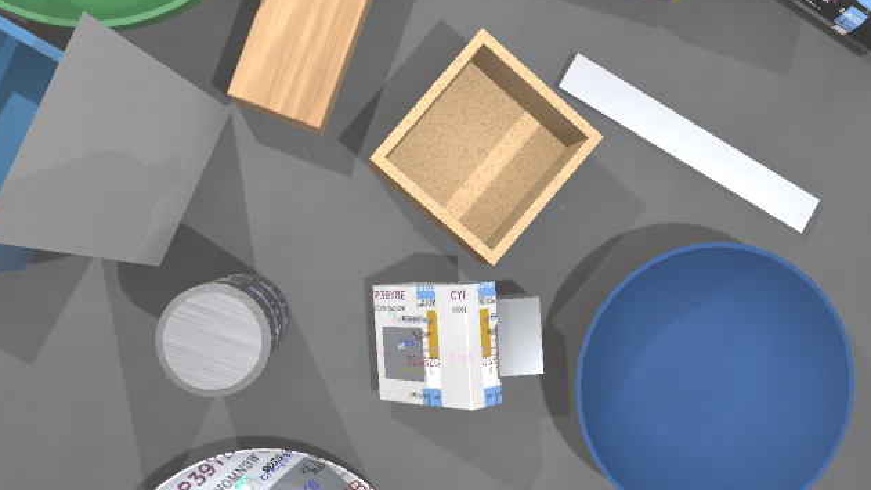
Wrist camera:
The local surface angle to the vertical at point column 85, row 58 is 12°.
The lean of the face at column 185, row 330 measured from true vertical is 90°.
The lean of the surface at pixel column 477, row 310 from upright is 49°.
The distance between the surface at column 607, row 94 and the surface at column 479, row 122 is 8.0 cm.
